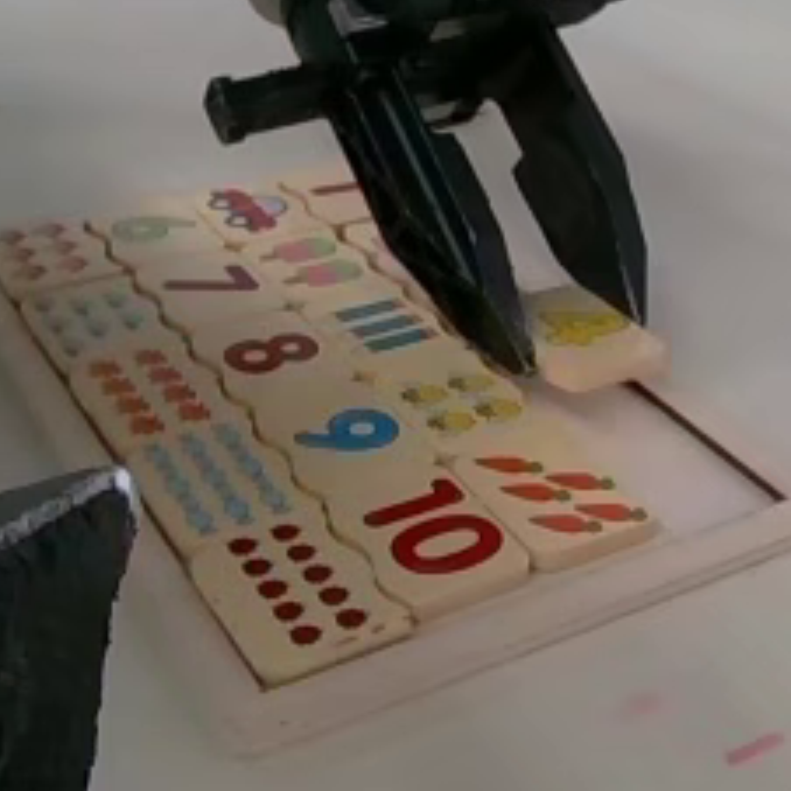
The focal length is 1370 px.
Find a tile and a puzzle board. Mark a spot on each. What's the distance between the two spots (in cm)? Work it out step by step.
Tile: at (292, 593), depth ~ 23.9 cm
Puzzle board: at (386, 519), depth ~ 25.7 cm
Offset across the image ~ 1.9 cm
Depth offset = 25.7 - 23.9 = 1.8 cm
Distance = sqrt(offset across the image**2 + depth offset**2) = sqrt(1.9**2 + 1.8**2) = 2.6 cm
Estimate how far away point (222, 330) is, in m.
0.31
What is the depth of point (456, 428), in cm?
28.4
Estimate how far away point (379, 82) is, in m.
0.29
